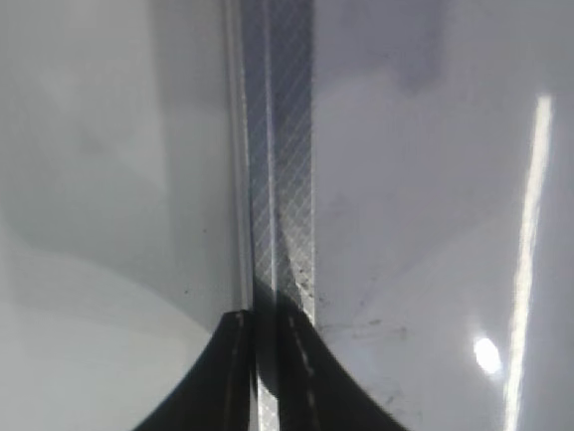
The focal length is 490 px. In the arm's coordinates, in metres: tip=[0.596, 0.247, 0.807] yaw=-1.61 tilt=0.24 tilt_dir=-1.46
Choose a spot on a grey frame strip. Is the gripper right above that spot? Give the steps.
Grey frame strip: at (281, 145)
Going straight down, the gripper lands at: (264, 347)
Offset right in the picture ~ 0.003 m
Offset up in the picture ~ 0.050 m
Picture right, in the arm's axes = (cos(yaw), sin(yaw)) = (cos(-1.61), sin(-1.61)) = (-0.039, -0.999)
Picture up, in the arm's axes = (-sin(yaw), cos(yaw)) = (0.999, -0.039)
Move = offset right * picture right + offset up * picture up = 0.003 * (-0.039, -0.999) + 0.050 * (0.999, -0.039) = (0.050, -0.005) m
New position = tip + move = (0.596, 0.247) + (0.050, -0.005) = (0.646, 0.242) m
Distance to move = sqrt(0.050**2 + (-0.005)**2) = 0.050 m
Lined up (within 0.02 m)? 0.050 >= 0.02, so no
